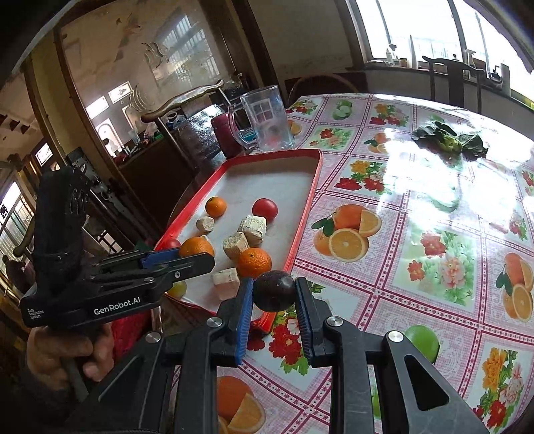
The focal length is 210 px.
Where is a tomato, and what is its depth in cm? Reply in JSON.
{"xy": [264, 207], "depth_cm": 26.9}
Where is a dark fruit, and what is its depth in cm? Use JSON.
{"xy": [273, 289], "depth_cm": 11.3}
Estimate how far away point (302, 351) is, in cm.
15.5
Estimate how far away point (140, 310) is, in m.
0.102
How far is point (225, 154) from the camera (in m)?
0.591
